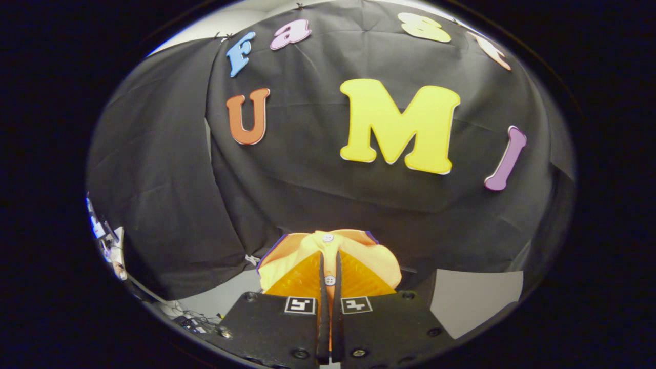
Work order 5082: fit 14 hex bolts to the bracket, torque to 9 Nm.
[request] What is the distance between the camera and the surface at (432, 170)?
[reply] About 17.5 inches.
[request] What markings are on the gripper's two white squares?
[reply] They have black-and-white blocky patterns, like printed tracking markers.
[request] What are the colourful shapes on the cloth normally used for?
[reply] They are letters, normally used for spelling words or teaching the alphabet.
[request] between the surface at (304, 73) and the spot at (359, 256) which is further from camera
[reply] The surface at (304, 73).
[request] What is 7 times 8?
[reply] 56
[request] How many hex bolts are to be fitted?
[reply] 14 hex bolts
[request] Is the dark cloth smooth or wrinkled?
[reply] The dark cloth is wrinkled, with visible creases and folds.
